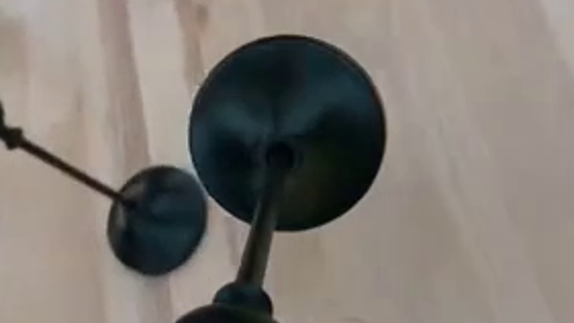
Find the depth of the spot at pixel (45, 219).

Looks like 0.438 m.

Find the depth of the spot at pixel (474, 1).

Looks like 0.380 m.

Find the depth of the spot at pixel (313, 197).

Looks like 0.170 m.

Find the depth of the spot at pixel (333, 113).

Looks like 0.168 m.

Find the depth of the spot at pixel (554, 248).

Looks like 0.313 m.

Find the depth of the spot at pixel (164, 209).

Looks like 0.390 m.

